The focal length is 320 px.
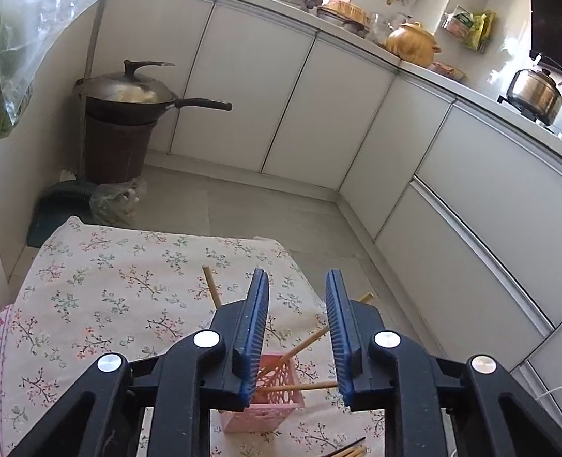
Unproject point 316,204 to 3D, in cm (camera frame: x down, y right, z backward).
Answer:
(-11.6, 17.0, -151.9)

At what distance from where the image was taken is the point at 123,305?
43.0cm

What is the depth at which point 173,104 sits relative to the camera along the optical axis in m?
0.849

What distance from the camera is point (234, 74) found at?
1.065 metres

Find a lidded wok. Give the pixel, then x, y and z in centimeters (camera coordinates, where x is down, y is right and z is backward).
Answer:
(129, 96), at (-35.8, -43.1, -76.7)

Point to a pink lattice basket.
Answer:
[266,404]

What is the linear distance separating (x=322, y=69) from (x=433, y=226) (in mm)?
723

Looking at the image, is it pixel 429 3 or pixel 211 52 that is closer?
pixel 211 52

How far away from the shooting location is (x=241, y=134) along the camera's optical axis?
123.2cm

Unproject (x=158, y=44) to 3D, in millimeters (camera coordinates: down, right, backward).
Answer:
(-627, -439, -917)

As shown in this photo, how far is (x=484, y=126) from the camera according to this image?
785 millimetres

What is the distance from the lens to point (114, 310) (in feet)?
1.367

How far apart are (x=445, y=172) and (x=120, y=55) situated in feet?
3.898

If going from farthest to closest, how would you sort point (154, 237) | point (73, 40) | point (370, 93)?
point (370, 93)
point (73, 40)
point (154, 237)

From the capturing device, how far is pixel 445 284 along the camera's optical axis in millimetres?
887

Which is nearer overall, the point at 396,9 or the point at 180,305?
the point at 180,305

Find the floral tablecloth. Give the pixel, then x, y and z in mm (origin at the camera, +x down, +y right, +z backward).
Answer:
(103, 293), at (104, -274, -432)

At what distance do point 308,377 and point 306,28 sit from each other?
111.0 centimetres

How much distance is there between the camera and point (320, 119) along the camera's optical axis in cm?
126.3

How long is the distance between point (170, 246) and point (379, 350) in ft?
1.757
